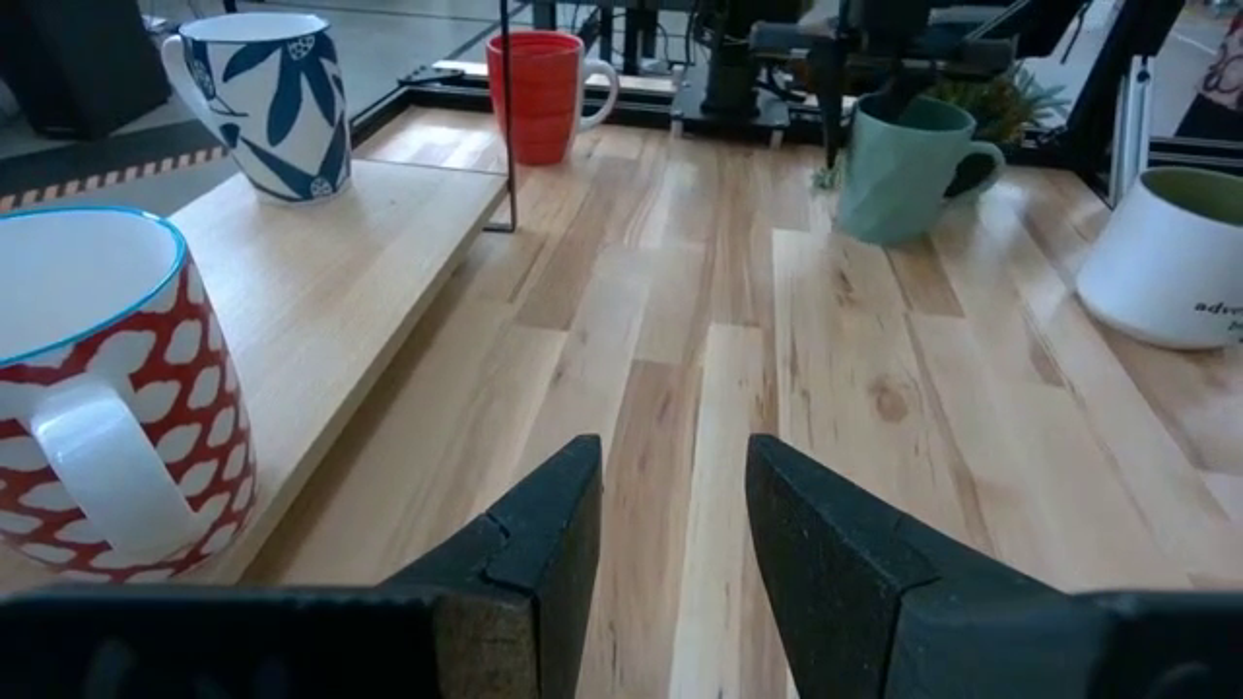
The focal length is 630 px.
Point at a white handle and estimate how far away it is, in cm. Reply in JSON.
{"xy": [105, 463], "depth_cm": 14.3}
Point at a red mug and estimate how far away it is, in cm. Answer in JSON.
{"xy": [550, 65], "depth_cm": 53.5}
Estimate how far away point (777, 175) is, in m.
0.605
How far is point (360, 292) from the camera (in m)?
0.351
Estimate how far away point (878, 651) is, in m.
0.064
